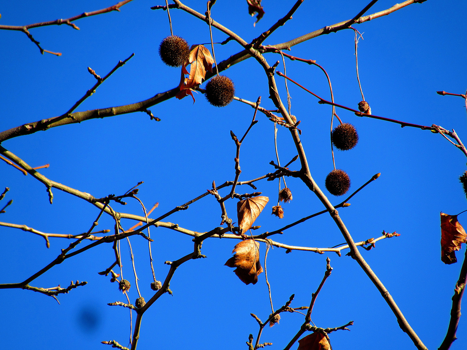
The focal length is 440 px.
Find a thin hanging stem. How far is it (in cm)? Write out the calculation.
Position in the image: (149, 237)
Edge pixels: (138, 198), (154, 281)
Span in pixels = sqrt((154 - 138)^2 + (281 - 198)^2) = 85 px
True span: about 8.0 cm
Depth = focal length * true span / span in pixels = 440 * 8.0 / 85 = 41.4 cm
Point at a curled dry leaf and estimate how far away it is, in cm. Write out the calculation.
Position in the image: (195, 70)
Edge pixels: (181, 99), (205, 47)
Span in pixels = sqrt((205 - 181)^2 + (99 - 47)^2) = 57 px
True span: about 4.9 cm
Depth = focal length * true span / span in pixels = 440 * 4.9 / 57 = 37.8 cm
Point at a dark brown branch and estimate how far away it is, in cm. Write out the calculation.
Position in the image: (354, 110)
Edge pixels: (277, 74), (433, 129)
Span in pixels = sqrt((433 - 277)^2 + (129 - 74)^2) = 165 px
True span: about 12.9 cm
Depth = focal length * true span / span in pixels = 440 * 12.9 / 165 = 34.4 cm
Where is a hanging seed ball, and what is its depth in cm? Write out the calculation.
Position in the image: (174, 51)
Edge pixels: (165, 38), (182, 64)
Span in pixels = sqrt((182 - 165)^2 + (64 - 38)^2) = 31 px
True span: about 3.1 cm
Depth = focal length * true span / span in pixels = 440 * 3.1 / 31 = 44.0 cm
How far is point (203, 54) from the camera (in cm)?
38.6
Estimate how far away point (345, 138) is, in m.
0.466
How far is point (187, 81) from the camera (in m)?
0.377
